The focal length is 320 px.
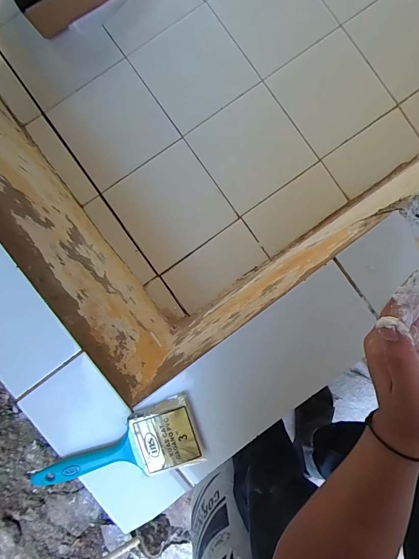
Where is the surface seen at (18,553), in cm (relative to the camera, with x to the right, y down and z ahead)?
(-70.2, 100.2, 116.5)

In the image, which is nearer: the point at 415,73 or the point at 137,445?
the point at 137,445

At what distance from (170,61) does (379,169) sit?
0.750 m

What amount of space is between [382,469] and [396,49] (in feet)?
4.100

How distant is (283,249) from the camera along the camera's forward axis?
952mm

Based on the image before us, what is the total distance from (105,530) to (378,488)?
123.5 cm

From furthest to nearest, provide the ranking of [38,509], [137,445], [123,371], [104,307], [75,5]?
1. [38,509]
2. [75,5]
3. [104,307]
4. [123,371]
5. [137,445]

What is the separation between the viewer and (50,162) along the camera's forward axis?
935 millimetres

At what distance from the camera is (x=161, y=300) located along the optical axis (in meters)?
0.956

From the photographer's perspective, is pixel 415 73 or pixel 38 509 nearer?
pixel 415 73

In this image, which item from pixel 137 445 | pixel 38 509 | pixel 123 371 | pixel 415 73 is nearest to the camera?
pixel 137 445

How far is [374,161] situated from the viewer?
0.956 meters

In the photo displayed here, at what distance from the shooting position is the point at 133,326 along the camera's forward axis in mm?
590

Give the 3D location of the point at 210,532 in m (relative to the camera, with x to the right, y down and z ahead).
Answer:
(0.002, 0.560, 0.705)

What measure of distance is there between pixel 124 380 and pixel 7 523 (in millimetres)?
1244

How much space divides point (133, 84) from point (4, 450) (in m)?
1.301

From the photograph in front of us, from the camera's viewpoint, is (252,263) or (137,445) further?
(252,263)

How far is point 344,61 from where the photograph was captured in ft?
3.328

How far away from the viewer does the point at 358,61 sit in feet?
3.326

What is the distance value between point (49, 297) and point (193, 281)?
593mm

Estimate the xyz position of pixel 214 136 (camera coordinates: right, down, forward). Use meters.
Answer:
(0.015, -0.433, 0.961)

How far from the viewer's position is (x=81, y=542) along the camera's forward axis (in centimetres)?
113.8

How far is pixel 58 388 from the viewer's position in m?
0.386
